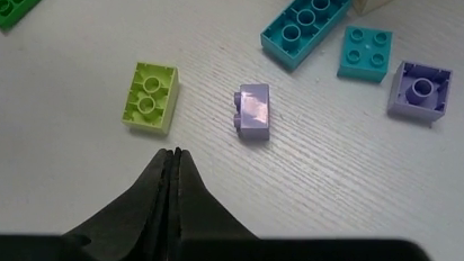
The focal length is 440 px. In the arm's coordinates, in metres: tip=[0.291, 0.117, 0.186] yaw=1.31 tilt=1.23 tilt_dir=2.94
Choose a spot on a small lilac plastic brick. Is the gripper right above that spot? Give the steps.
Small lilac plastic brick: at (251, 120)
Where the gripper would land: (225, 215)
Gap right in the image ≈ 0.022 m
Gap up in the image ≈ 0.058 m
Image right, in the arm's axes = (cos(yaw), sin(yaw)) = (cos(1.31), sin(1.31)) = (0.258, 0.966)
Image up, in the arm's axes = (-sin(yaw), cos(yaw)) = (-0.966, 0.258)
Move = gap right × image right + gap up × image up = 0.022 × (0.258, 0.966) + 0.058 × (-0.966, 0.258) = (-0.050, 0.036) m
Target = tip + move = (0.291, 0.117) + (-0.050, 0.036) = (0.241, 0.153) m
Length of the move = √((-0.050)² + 0.036²) = 0.062 m
Lined up (within 0.02 m)? 0.062 ≥ 0.02, so no
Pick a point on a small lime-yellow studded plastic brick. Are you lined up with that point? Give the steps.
Small lime-yellow studded plastic brick: at (151, 101)
Where the gripper would land: (225, 215)
Gap right in the image ≈ -0.052 m
Gap up in the image ≈ 0.081 m
Image right, in the arm's axes = (cos(yaw), sin(yaw)) = (cos(1.31), sin(1.31)) = (0.258, 0.966)
Image up, in the arm's axes = (-sin(yaw), cos(yaw)) = (-0.966, 0.258)
Move = gap right × image right + gap up × image up = -0.052 × (0.258, 0.966) + 0.081 × (-0.966, 0.258) = (-0.092, -0.029) m
Target = tip + move = (0.291, 0.117) + (-0.092, -0.029) = (0.199, 0.088) m
Length of the move = √((-0.092)² + (-0.029)²) = 0.096 m
Lined up (within 0.02 m)? 0.096 ≥ 0.02, so no
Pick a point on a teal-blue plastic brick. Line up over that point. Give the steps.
Teal-blue plastic brick: at (317, 11)
Where the gripper would land: (225, 215)
Gap right in the image ≈ 0.072 m
Gap up in the image ≈ 0.141 m
Image right, in the arm's axes = (cos(yaw), sin(yaw)) = (cos(1.31), sin(1.31)) = (0.258, 0.966)
Image up, in the arm's axes = (-sin(yaw), cos(yaw)) = (-0.966, 0.258)
Move = gap right × image right + gap up × image up = 0.072 × (0.258, 0.966) + 0.141 × (-0.966, 0.258) = (-0.118, 0.106) m
Target = tip + move = (0.291, 0.117) + (-0.118, 0.106) = (0.173, 0.223) m
Length of the move = √((-0.118)² + 0.106²) = 0.159 m
Lined up to begin with (within 0.02 m)? 0.159 ≥ 0.02, so no
